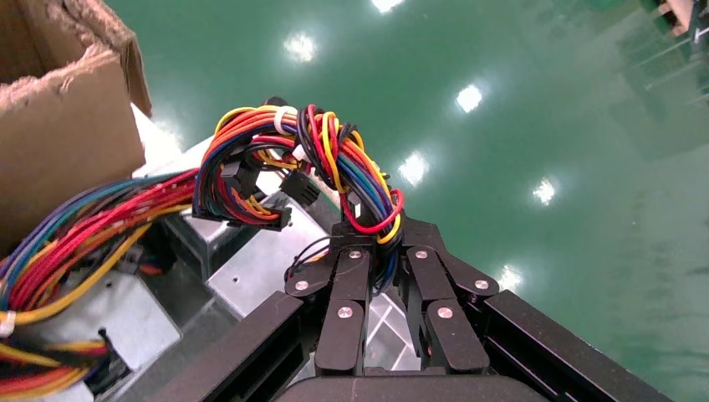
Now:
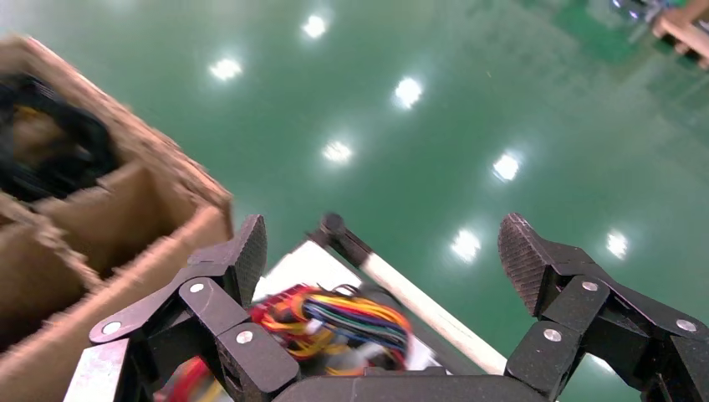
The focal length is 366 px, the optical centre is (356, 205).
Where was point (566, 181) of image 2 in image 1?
[522, 122]
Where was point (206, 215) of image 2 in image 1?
[95, 58]
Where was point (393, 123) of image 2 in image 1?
[367, 26]
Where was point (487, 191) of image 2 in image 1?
[445, 118]
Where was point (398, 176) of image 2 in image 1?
[360, 84]
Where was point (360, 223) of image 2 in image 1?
hidden
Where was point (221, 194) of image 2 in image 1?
[121, 35]
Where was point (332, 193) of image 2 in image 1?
[286, 90]
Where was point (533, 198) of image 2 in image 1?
[488, 133]
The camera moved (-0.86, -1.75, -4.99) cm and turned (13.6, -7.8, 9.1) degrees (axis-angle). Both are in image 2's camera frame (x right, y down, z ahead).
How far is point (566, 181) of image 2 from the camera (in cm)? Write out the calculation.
Same point in image 1: (522, 122)
Lens distortion: small
Corrected for the turn = (522, 122) rotated by (-13.6, 7.8, -9.1) degrees = (570, 177)
Shift in x = 570 − 566 = 4 px, too small to triangulate
Estimated depth ≈ 198.8 cm
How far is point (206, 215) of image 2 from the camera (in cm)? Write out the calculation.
Same point in image 1: (95, 58)
Lens distortion: small
Corrected for the turn = (95, 58) rotated by (-13.6, 7.8, -9.1) degrees = (163, 192)
Shift in x = 163 − 206 = -43 px
Pixels from centre = 163 − 356 = -193 px
Depth = (focal length × move right − pixels from centre × move ahead) ÷ shift = (366 × (-0.86) − (-193) × (-4.99)) ÷ (-43) = (-314.76 − 963.07) ÷ (-43) = -1277.83 ÷ (-43) = 29.7 cm
